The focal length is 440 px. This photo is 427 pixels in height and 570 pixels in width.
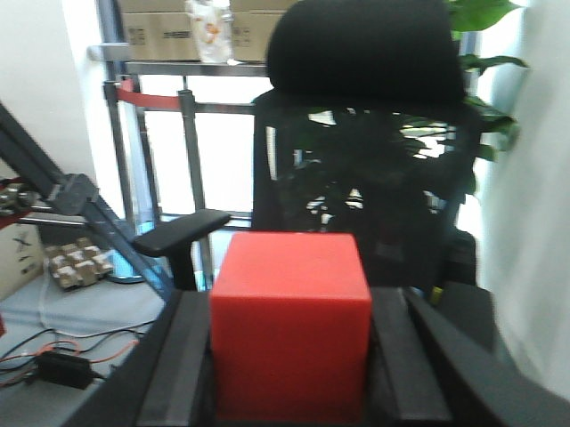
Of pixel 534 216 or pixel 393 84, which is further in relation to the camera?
pixel 534 216

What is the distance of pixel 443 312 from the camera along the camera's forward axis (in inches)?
25.25

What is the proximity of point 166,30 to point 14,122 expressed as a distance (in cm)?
73.8

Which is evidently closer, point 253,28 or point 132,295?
point 253,28

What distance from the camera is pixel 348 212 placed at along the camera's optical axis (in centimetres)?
92.6

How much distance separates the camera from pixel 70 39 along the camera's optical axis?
1.817 m

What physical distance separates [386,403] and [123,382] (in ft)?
0.147

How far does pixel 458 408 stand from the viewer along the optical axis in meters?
0.070

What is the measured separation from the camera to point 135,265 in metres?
1.465

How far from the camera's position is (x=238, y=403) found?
9.2cm

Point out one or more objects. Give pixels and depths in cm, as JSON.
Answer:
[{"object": "magnetic block", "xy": [289, 311], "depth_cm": 8.5}]

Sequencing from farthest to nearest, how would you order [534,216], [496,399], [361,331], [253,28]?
[253,28] > [534,216] > [361,331] > [496,399]

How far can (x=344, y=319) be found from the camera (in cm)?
8.5

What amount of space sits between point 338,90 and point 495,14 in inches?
32.41

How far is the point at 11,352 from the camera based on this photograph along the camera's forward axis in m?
1.555

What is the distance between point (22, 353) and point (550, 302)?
5.479 feet

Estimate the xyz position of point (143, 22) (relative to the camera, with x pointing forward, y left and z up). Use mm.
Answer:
(1523, 487, 605)

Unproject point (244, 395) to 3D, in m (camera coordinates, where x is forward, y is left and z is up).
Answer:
(0.091, 0.008, -0.041)
